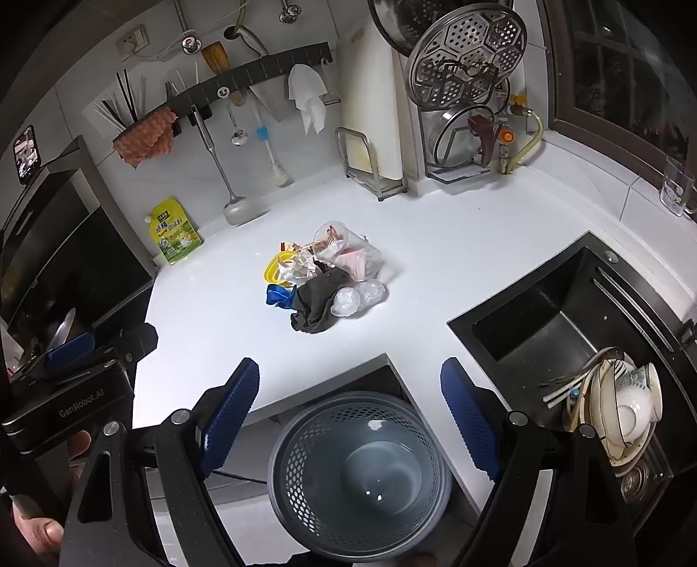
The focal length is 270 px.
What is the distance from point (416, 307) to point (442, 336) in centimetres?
6.3

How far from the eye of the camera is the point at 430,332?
0.352 m

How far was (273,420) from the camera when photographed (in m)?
0.397

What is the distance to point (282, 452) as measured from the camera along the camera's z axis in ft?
1.155

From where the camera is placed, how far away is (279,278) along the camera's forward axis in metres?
0.489

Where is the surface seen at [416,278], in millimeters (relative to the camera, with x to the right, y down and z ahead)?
(108, -31, 423)

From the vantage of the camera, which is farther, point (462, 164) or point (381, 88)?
point (462, 164)

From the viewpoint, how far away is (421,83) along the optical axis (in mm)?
366

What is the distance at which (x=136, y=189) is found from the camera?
0.520m

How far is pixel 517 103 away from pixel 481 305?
1.716 ft

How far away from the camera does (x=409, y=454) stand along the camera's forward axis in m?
0.495

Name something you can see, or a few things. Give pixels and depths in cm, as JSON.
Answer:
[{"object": "dark sink", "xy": [566, 322], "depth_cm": 48.2}, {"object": "grey perforated bin", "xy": [359, 475], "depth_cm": 49.3}]

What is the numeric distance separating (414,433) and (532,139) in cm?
68.8

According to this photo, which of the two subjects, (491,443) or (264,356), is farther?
(264,356)

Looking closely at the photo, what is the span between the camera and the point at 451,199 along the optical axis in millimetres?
559

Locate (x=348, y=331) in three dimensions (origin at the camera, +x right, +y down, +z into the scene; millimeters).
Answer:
(-2, 49, 385)

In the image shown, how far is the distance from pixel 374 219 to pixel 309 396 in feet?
1.268

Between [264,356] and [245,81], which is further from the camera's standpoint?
[245,81]
